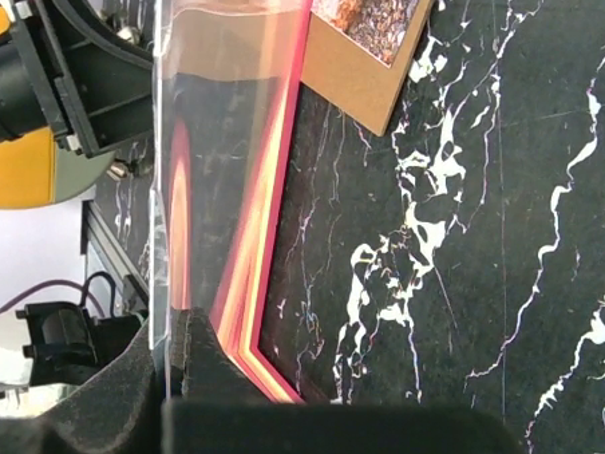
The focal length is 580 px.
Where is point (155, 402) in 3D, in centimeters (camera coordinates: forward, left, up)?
(8.6, 2.2, -2.7)

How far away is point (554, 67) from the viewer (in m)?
0.245

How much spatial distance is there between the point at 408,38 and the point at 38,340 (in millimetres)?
461

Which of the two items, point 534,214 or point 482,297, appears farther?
point 482,297

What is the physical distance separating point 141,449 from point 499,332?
23.7 cm

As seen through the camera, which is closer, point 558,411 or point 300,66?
point 558,411

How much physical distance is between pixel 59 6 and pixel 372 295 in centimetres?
23.9

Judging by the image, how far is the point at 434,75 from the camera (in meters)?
0.294

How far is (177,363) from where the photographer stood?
0.326 feet

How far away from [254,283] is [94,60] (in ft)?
0.618

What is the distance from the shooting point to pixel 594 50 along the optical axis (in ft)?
0.763

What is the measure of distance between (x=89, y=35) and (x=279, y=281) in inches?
8.19

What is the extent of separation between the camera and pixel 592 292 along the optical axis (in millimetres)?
238

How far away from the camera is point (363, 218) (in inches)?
13.48

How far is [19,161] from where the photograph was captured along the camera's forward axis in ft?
1.909

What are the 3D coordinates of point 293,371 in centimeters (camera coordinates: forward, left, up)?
(41.3, 0.7, -10.3)

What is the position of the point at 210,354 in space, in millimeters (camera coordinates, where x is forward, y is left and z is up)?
(104, 17, -23)

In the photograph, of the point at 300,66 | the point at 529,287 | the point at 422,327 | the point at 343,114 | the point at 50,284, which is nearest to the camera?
the point at 529,287

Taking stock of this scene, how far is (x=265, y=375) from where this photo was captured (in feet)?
1.387

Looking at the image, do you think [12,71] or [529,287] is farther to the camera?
[12,71]

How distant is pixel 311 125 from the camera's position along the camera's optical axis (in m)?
0.378

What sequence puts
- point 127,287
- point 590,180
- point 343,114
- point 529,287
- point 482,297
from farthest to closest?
1. point 127,287
2. point 343,114
3. point 482,297
4. point 529,287
5. point 590,180

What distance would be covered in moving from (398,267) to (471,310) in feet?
0.163
